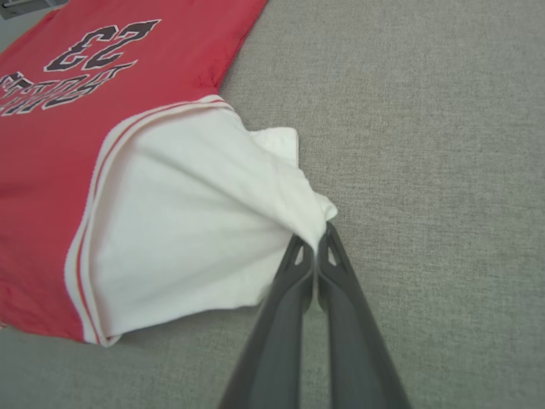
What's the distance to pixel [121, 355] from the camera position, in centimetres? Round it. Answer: 15 centimetres
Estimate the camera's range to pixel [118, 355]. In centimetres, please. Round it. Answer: 15 centimetres
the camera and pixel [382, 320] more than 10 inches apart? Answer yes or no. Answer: no
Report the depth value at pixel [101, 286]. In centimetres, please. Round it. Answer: 13 centimetres
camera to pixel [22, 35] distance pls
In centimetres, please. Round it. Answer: 35 centimetres
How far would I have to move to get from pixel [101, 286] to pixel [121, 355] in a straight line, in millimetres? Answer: 47 millimetres
